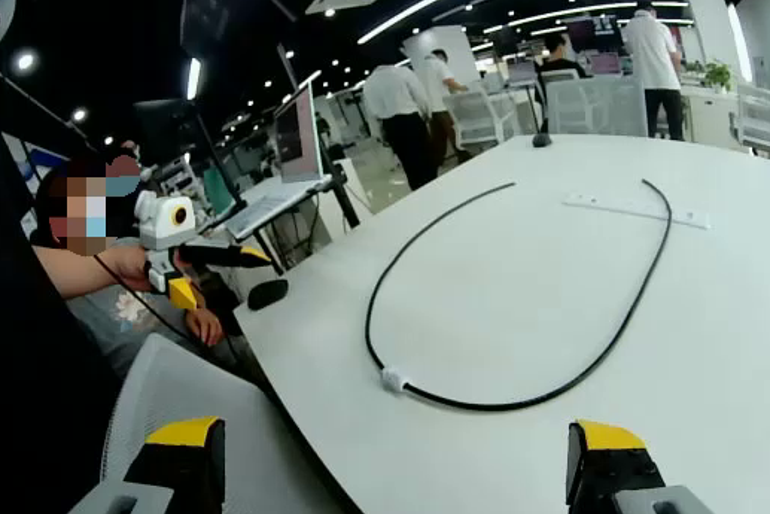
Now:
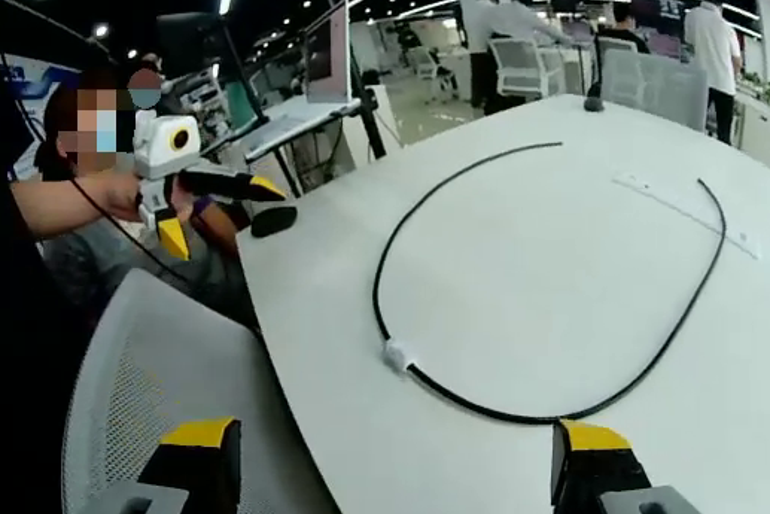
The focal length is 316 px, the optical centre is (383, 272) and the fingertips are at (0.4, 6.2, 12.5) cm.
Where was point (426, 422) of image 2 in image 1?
[426, 429]
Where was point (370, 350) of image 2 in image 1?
[369, 380]
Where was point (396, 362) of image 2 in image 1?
[393, 385]
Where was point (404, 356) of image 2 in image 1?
[399, 378]
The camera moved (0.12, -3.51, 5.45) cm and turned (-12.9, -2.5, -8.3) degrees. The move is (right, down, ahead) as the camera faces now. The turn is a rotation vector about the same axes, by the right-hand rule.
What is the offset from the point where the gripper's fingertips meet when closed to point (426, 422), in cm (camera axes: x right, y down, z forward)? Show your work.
Match in image 1: (426, 429)
Lens distortion: large, but it mostly cancels out here
Without the rotation = (426, 429) rotated by (12.9, 2.5, 8.3) degrees = (420, 354)
Shift in y = 354 - 422 = -68 px
Pixels from centre = 354 - 272 = 82 px
Depth = (focal length × move down - pixels from centre × move ahead) / shift = (316 × (-3.51) - 82 × 5.45) / (-68) = (-1109.16 - 446.9) / (-68) = -1556.06 / (-68) = 22.9 cm
Right of the camera ≈ 3.4 cm
Down from the camera ≈ 11.8 cm
Offset = (right, down, depth) - fingertips = (3.4, 11.8, 22.9) - (0.4, 6.2, 12.5) = (3.0, 5.6, 10.4) cm
Would the fingertips close on that exact spot? no
